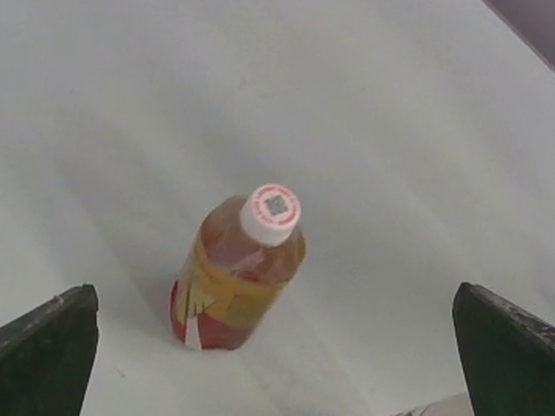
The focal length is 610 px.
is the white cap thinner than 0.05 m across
yes

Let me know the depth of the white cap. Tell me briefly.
Approximately 0.334 m.

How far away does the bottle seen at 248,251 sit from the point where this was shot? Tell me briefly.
Looks like 0.353 m.

